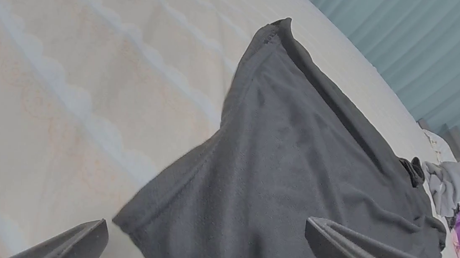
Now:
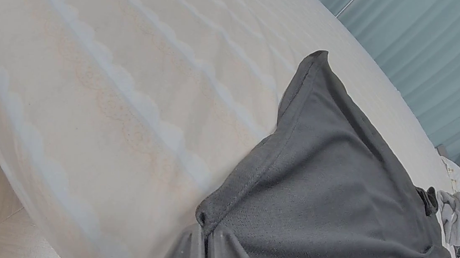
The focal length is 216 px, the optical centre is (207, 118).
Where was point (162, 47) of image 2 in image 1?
[83, 14]
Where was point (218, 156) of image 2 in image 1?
[135, 121]
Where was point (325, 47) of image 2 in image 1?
[288, 16]
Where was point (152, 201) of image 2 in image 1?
[47, 173]
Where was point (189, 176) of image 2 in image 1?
[94, 145]
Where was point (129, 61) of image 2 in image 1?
[43, 29]
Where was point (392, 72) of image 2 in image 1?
[367, 50]
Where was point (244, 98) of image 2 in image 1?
[178, 60]
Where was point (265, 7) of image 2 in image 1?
out of view
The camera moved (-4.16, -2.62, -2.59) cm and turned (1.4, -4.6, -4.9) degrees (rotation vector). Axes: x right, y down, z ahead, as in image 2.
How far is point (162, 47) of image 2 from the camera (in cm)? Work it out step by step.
Match in image 1: (83, 14)
Lens distortion: too large to triangulate
Depth by eye ≈ 19.0 cm
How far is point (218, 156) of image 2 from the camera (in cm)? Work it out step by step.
Match in image 1: (135, 121)
Lens distortion: small
Corrected for the turn = (135, 121) rotated by (-1.4, 4.6, 4.9) degrees = (154, 121)
Parallax in x = 154 − 218 = -64 px
Pixels from centre = 154 − 207 = -53 px
Depth = (focal length × move right − pixels from centre × move ahead) ÷ parallax = (216 × (-4.16) − (-53) × (-2.59)) ÷ (-64) = (-898.56 − 137.27) ÷ (-64) = -1035.83 ÷ (-64) = 16.2 cm
